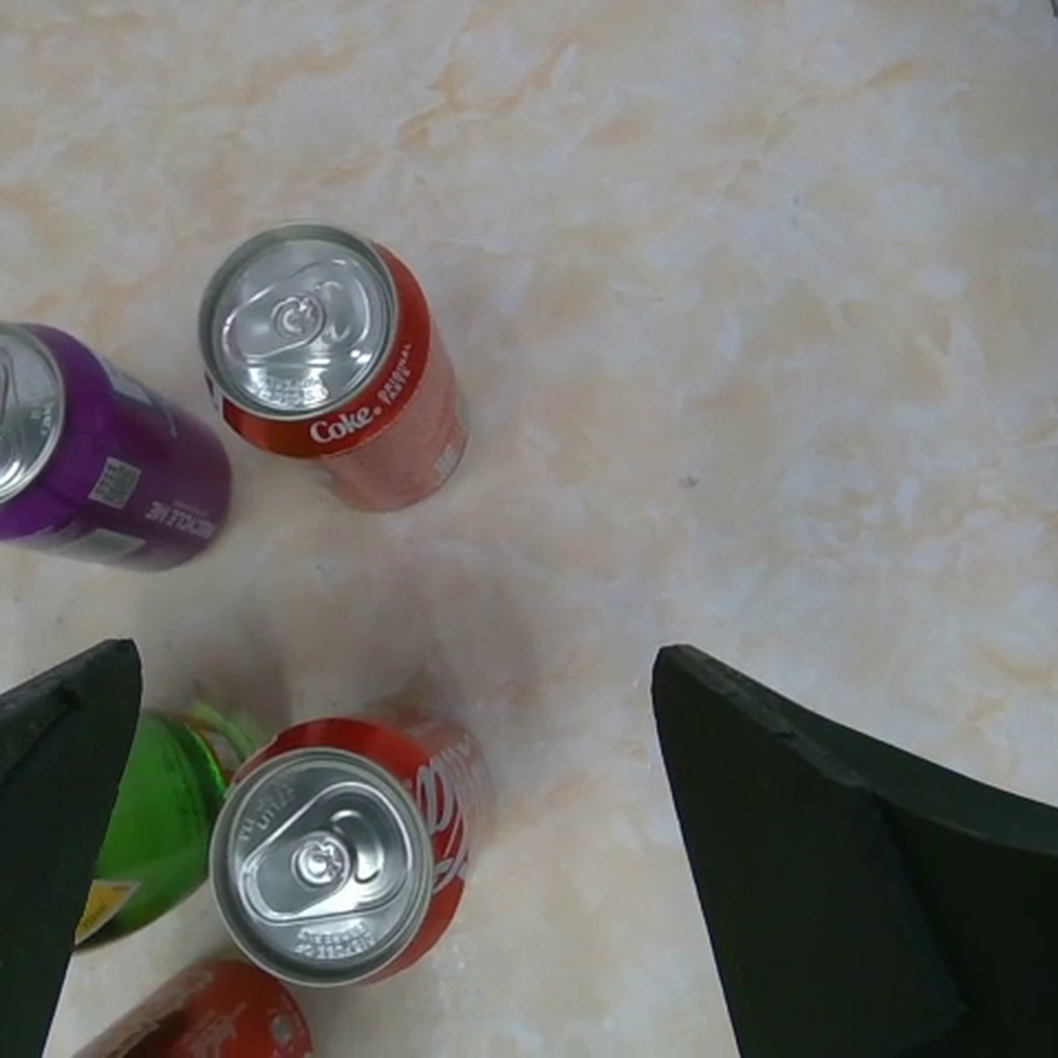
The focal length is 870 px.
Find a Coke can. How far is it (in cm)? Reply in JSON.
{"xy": [353, 821], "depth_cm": 20.1}
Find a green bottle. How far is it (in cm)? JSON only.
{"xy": [181, 765], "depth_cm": 27.1}
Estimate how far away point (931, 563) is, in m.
0.294
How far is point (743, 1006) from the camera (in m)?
0.110
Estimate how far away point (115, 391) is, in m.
0.250
